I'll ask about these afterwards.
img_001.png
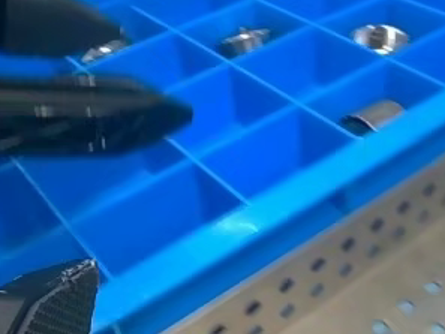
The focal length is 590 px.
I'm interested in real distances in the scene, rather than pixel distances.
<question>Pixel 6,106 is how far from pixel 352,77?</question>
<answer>approximately 177 millimetres</answer>
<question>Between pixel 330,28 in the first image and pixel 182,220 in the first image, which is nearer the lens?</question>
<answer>pixel 182,220 in the first image</answer>
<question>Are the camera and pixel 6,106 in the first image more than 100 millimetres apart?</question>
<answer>yes</answer>
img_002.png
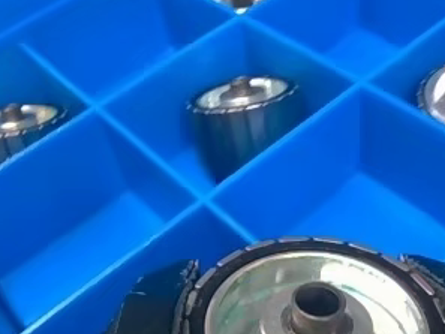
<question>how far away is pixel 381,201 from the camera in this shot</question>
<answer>approximately 178 millimetres</answer>
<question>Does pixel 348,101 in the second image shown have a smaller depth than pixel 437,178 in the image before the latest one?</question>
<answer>yes</answer>
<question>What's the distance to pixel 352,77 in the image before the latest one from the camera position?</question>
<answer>approximately 301 millimetres</answer>
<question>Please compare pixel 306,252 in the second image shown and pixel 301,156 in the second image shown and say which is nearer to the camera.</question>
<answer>pixel 306,252 in the second image shown</answer>
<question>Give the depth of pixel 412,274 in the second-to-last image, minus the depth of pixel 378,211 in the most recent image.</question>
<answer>72 millimetres</answer>
